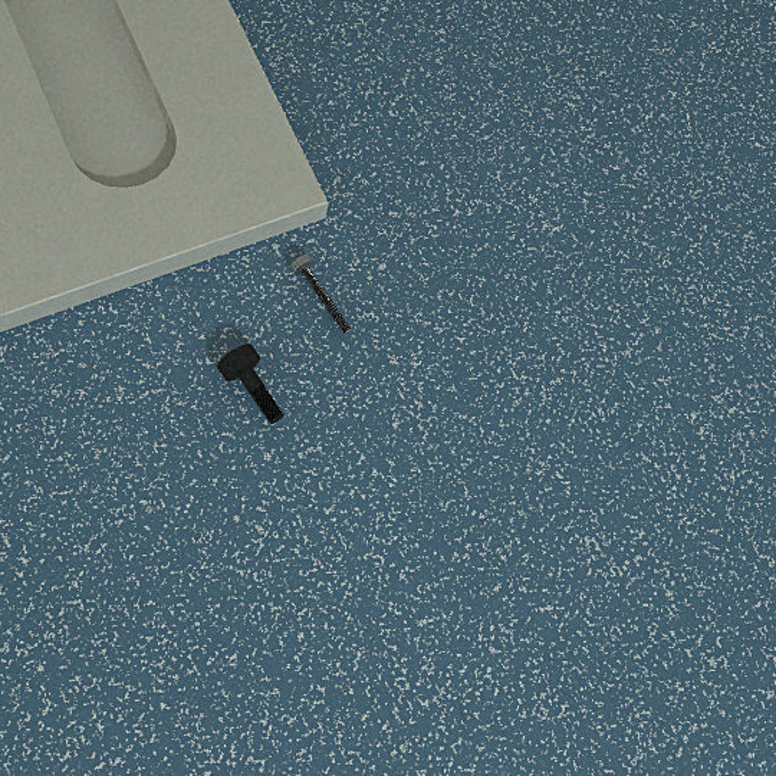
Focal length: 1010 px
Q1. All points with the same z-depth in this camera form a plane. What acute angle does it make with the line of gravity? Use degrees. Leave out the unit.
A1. 69

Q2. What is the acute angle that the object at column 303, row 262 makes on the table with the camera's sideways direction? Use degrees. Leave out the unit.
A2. 55

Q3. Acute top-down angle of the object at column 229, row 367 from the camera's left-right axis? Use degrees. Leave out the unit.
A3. 55

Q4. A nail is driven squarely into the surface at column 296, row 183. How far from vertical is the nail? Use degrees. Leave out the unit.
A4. 0

